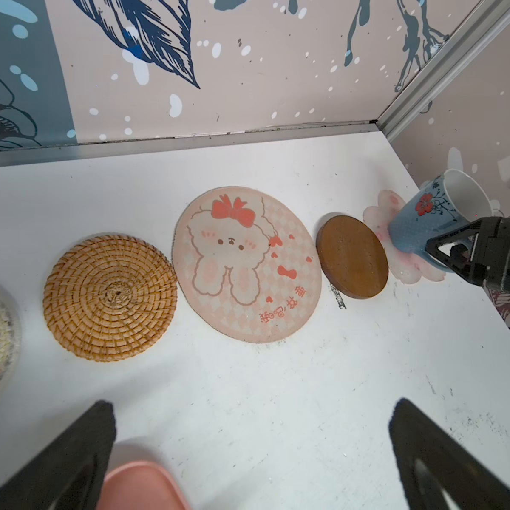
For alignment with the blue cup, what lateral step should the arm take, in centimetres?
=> 24.0 cm right, more or less.
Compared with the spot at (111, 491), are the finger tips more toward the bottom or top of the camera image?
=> The finger tips are nearer the top of the camera image than the spot at (111, 491).
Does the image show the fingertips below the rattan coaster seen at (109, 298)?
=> Yes.
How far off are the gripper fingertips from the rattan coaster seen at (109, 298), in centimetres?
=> About 20.1 cm from the rattan coaster seen at (109, 298).
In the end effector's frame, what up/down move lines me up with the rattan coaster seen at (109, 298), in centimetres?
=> For the arm to point straight at the rattan coaster seen at (109, 298), its up/down shift in the end effector's frame is 6.2 cm down.
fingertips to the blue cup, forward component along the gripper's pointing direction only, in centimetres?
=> Roughly 26.2 cm ahead of the tips.
